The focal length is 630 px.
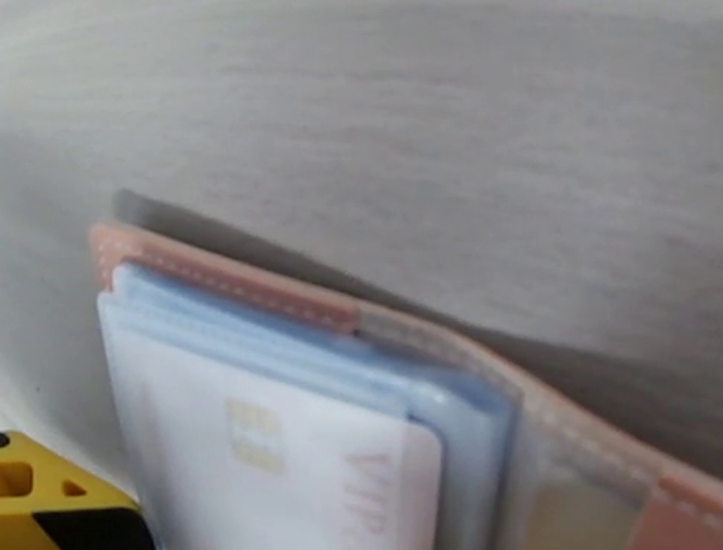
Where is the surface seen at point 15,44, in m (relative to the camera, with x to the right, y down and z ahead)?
(-0.086, -0.057, 0.126)

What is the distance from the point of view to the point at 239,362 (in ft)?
0.278

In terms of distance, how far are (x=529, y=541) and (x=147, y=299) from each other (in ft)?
0.214

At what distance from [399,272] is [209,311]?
0.028 m

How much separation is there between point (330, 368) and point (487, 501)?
26mm

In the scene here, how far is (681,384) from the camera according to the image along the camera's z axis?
0.059 meters

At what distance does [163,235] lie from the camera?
106mm

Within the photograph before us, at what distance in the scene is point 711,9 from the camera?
4.6cm

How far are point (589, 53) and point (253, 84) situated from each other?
0.046m

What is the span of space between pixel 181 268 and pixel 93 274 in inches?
1.74

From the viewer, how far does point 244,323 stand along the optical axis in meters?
0.084

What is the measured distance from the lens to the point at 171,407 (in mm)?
96

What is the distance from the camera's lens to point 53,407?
17.5 cm

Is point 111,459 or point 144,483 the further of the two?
point 111,459

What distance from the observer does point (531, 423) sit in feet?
0.229

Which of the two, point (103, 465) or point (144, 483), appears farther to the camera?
point (103, 465)

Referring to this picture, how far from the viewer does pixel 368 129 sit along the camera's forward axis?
7.3 centimetres

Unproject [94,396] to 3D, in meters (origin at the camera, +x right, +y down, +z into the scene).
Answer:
(-0.070, 0.030, 0.149)

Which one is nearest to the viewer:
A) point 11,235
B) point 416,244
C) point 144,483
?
point 416,244

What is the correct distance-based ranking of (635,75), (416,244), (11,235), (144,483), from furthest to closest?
(11,235) > (144,483) > (416,244) > (635,75)

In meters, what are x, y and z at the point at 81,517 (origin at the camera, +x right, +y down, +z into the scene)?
(-0.055, 0.045, 0.105)

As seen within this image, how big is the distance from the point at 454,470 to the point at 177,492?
0.185 ft

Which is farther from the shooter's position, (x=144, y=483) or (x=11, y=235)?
(x=11, y=235)
